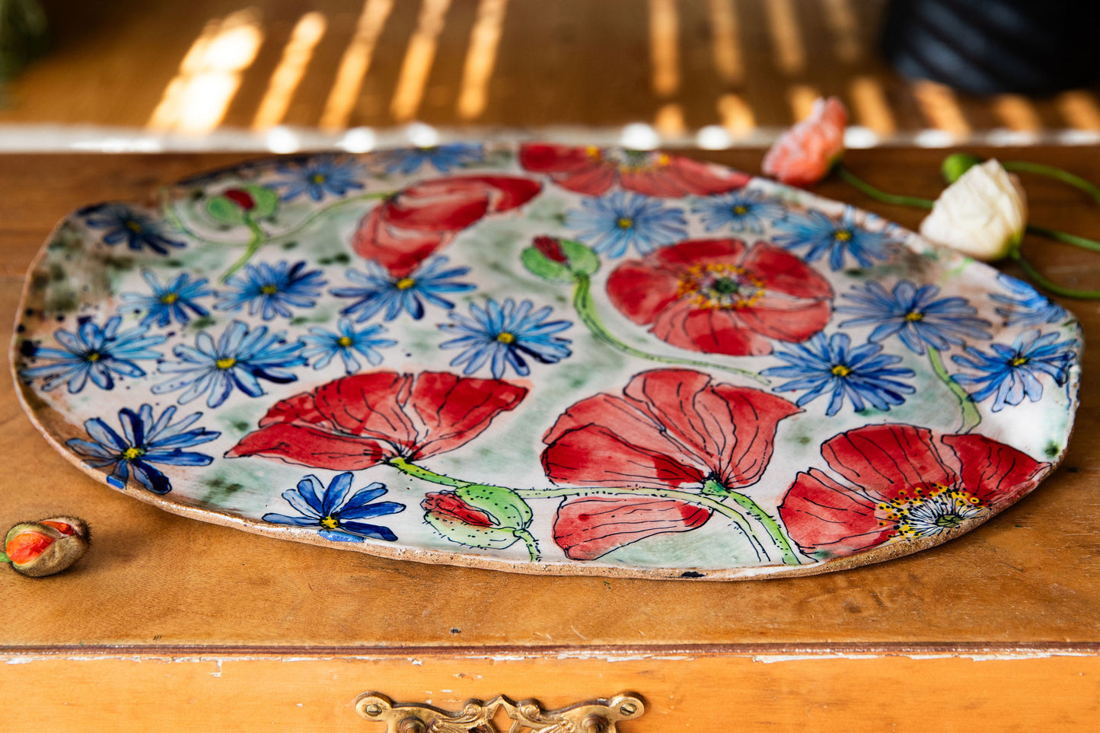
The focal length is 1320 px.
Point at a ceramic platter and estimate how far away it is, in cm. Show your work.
Location: (543, 367)
Opposite edges: (20, 328), (1075, 397)
Size in pixels = sqrt((1075 - 20)^2 + (397 - 328)^2) = 1057 px
Physical size: about 38.3 cm
Depth = focal length * physical size / size in pixels = 1320 * 38.3 / 1057 = 47.8 cm
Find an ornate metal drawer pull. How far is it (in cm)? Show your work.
Location: (487, 710)
Opposite edges: (355, 710), (639, 715)
Size in pixels = sqrt((639 - 355)^2 + (715 - 710)^2) = 284 px
Physical size: about 8.8 cm
Depth = focal length * physical size / size in pixels = 1320 * 8.8 / 284 = 40.9 cm
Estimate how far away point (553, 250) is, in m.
0.54
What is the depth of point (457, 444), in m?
0.45
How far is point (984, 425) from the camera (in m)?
0.45
